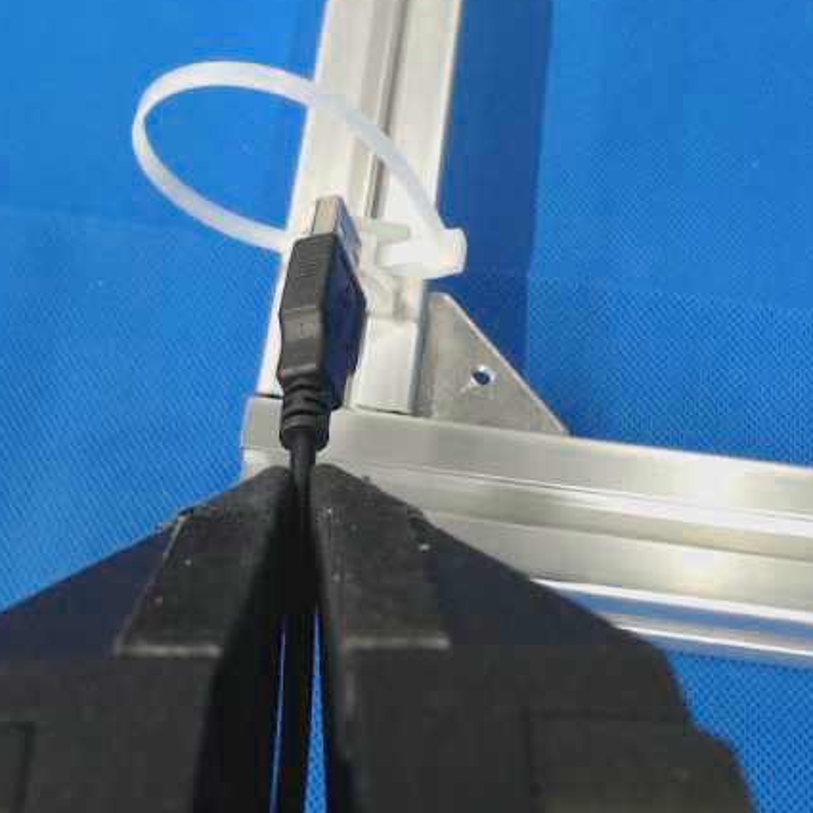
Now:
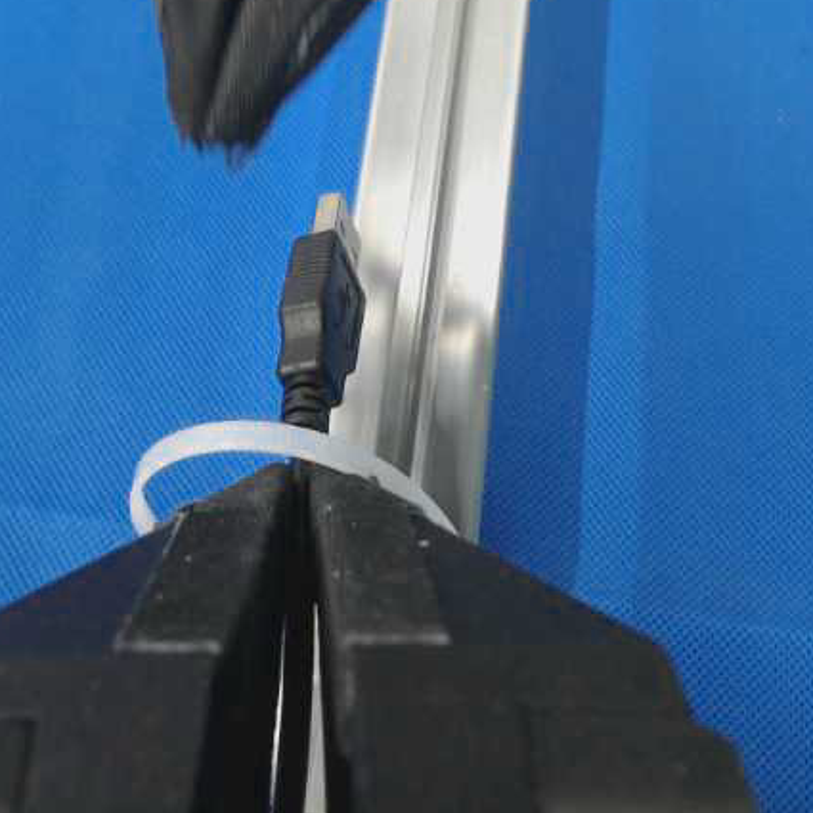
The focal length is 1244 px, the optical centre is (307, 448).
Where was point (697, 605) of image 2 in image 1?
[634, 281]
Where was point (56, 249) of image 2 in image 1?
[83, 13]
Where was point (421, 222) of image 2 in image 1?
out of view
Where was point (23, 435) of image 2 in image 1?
[58, 159]
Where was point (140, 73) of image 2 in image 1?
out of view
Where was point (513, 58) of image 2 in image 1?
out of view
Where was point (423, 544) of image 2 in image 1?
on the gripper
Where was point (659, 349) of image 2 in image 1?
[606, 83]
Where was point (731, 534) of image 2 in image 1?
[665, 227]
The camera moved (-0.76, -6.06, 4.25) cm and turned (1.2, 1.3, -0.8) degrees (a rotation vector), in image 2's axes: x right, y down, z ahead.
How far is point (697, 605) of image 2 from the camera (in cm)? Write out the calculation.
In image 1: (634, 281)
Lens distortion: small
With the camera's turn undone = (634, 281) rotated by (-1.2, -1.3, 0.8) degrees = (605, 313)
Shift in y = 313 - 605 = -292 px
Pixels from centre = 313 - 448 = -135 px
Depth = (focal length * move down - pixels from centre * move ahead) / shift = (1244 * (-6.06) - (-135) * 4.25) / (-292) = (-7538.64 - (-573.75)) / (-292) = -6964.89 / (-292) = 23.9 cm
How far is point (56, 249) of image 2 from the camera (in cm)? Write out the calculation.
In image 1: (83, 13)
Lens distortion: small
With the camera's turn undone = (83, 13) rotated by (-1.2, -1.3, 0.8) degrees = (61, 37)
Shift in y = 37 - 249 = -212 px
Pixels from centre = 37 - 448 = -411 px
Depth = (focal length * move down - pixels from centre * move ahead) / shift = (1244 * (-6.06) - (-411) * 4.25) / (-212) = (-7538.64 - (-1746.75)) / (-212) = -5791.89 / (-212) = 27.3 cm
